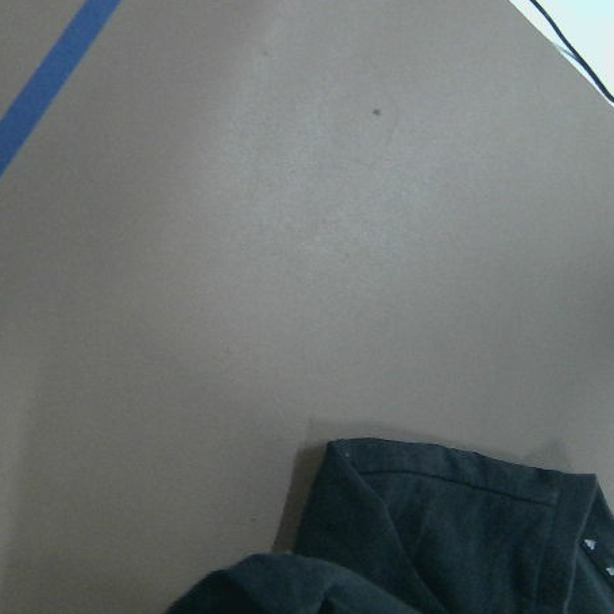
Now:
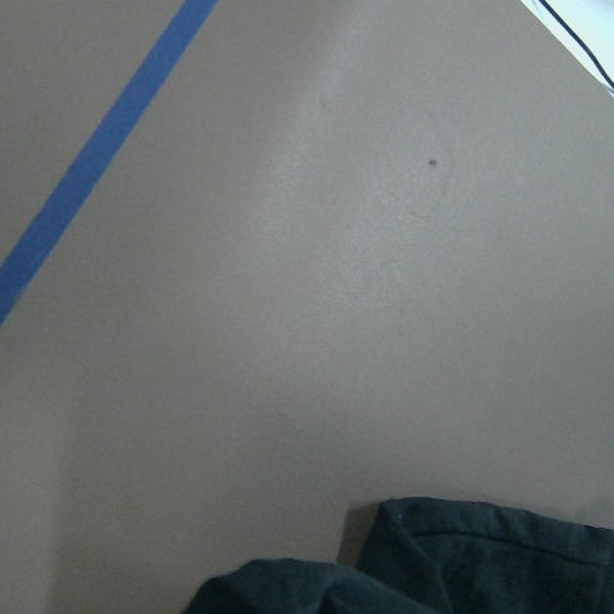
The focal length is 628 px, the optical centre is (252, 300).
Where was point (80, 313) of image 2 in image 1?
[20, 252]
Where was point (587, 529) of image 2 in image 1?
[536, 471]
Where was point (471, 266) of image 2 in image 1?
[418, 214]
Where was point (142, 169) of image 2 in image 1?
[82, 111]
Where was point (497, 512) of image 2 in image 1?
[446, 454]
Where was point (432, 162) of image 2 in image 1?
[376, 111]
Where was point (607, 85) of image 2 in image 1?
[562, 46]
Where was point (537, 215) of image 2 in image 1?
[485, 165]
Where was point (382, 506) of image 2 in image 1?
[330, 445]
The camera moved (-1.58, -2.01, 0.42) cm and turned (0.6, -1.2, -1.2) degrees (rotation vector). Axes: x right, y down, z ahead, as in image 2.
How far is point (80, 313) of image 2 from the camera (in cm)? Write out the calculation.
Match in image 1: (20, 252)
Lens distortion: small
Corrected for the turn = (20, 252) rotated by (-0.6, 1.2, 1.2) degrees = (36, 254)
Disparity in y = 254 − 313 = -59 px
Pixels from centre = 254 − 300 = -46 px
Depth = (focal length × move down − pixels from centre × move ahead) ÷ disparity = (628 × (-2.01) − (-46) × 0.42) ÷ (-59) = (-1262.28 − (-19.32)) ÷ (-59) = -1242.96 ÷ (-59) = 21.1 cm
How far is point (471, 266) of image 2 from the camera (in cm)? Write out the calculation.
Match in image 1: (418, 214)
Lens distortion: small
Corrected for the turn = (418, 214) rotated by (-0.6, 1.2, 1.2) degrees = (434, 224)
Disparity in y = 224 − 266 = -42 px
Pixels from centre = 224 − 300 = -76 px
Depth = (focal length × move down − pixels from centre × move ahead) ÷ disparity = (628 × (-2.01) − (-76) × 0.42) ÷ (-42) = (-1262.28 − (-31.92)) ÷ (-42) = -1230.36 ÷ (-42) = 29.3 cm
